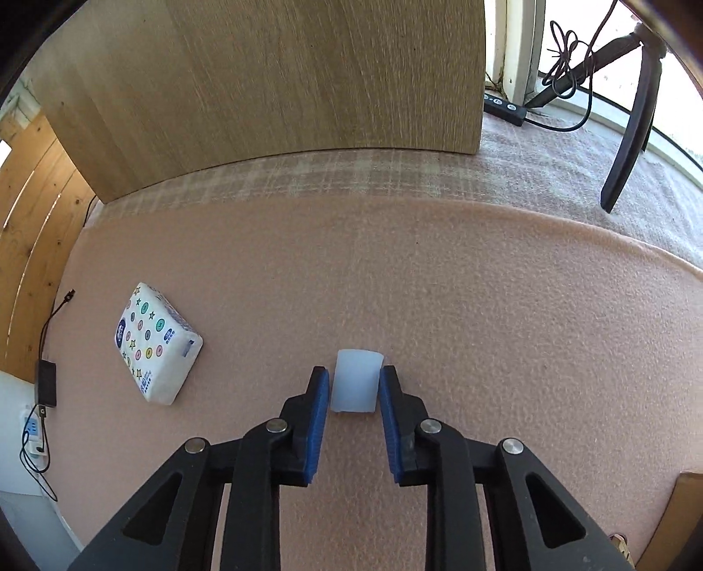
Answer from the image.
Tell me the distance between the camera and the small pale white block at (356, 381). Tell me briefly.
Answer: Estimated at 12.0 centimeters.
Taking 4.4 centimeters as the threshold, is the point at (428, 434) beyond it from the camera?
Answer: yes
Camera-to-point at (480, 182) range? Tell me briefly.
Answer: The depth is 15.6 centimeters.
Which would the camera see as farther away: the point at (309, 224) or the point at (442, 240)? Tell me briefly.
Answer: The point at (309, 224) is farther.
